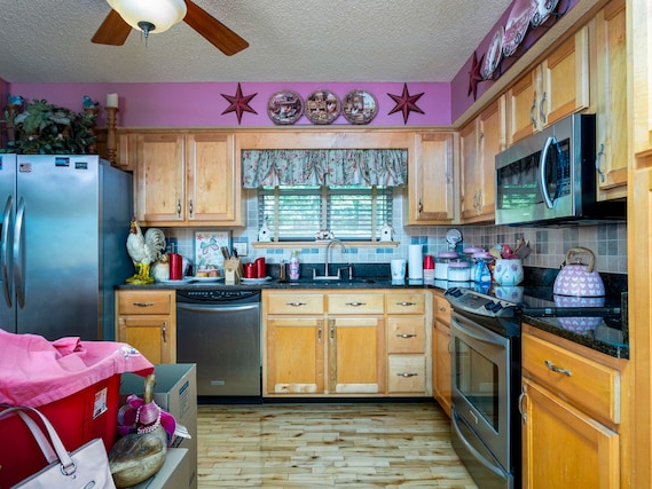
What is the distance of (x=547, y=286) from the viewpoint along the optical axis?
2535mm

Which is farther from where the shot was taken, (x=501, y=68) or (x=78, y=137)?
(x=78, y=137)

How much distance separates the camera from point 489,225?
3297 mm

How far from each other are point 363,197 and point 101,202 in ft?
6.91

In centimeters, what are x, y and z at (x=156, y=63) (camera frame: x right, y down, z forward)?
(-124, -133, 304)

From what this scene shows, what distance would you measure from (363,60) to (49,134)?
7.66 ft

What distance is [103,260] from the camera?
9.54 feet

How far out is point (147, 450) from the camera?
892 millimetres

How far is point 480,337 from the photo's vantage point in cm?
195

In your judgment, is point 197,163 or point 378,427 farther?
point 197,163

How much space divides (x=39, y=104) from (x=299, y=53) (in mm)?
1909

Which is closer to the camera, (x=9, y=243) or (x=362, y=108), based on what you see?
(x=9, y=243)

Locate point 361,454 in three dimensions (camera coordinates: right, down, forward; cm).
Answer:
(20, 120, 237)

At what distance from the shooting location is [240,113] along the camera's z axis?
335 cm

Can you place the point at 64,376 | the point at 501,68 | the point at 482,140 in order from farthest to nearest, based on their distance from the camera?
the point at 482,140 → the point at 501,68 → the point at 64,376

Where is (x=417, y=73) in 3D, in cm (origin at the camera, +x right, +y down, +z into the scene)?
(72, -134, 324)

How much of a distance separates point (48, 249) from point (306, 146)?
1.99m

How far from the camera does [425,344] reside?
3106 millimetres

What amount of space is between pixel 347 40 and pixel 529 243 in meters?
1.83

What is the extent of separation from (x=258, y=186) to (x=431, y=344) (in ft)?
6.06

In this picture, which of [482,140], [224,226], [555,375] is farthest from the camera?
[224,226]

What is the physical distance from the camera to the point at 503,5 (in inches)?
90.9

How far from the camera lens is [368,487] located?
2.04 m
